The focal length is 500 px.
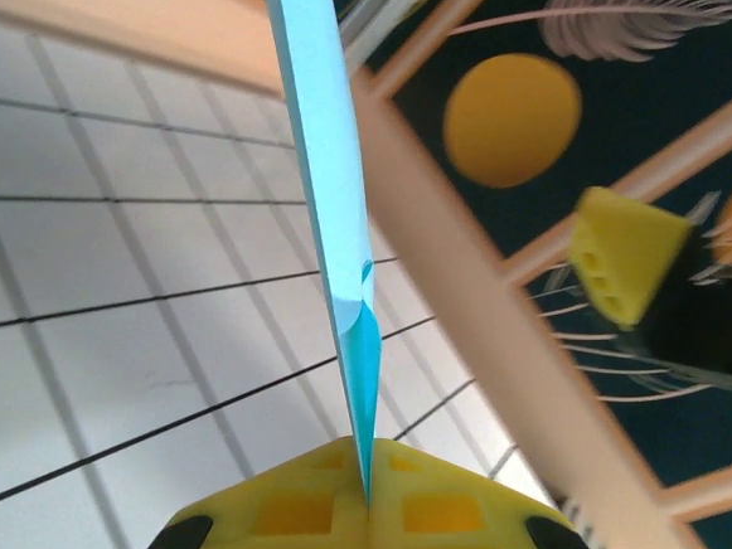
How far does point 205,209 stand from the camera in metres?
0.499

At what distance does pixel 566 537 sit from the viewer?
2.37 inches

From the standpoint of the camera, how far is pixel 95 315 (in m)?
0.350

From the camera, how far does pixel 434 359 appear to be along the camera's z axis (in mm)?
643

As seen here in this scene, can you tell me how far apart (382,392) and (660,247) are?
353 millimetres

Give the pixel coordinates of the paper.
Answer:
[333, 180]

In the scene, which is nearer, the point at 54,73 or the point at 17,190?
the point at 17,190

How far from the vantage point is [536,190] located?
26.86 inches

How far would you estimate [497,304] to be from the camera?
71.8cm

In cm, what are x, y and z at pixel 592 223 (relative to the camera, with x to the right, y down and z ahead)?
(9.8, -2.2, 21.7)

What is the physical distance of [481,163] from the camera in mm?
716

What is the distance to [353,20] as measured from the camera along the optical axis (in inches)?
29.56

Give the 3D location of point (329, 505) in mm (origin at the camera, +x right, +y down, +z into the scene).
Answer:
(-5, 33, 70)

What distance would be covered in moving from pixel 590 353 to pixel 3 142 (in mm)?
674

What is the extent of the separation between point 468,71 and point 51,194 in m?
0.564

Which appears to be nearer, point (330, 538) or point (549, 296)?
point (330, 538)

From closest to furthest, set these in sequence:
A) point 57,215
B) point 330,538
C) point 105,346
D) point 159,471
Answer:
1. point 330,538
2. point 159,471
3. point 105,346
4. point 57,215

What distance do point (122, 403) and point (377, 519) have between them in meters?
0.316
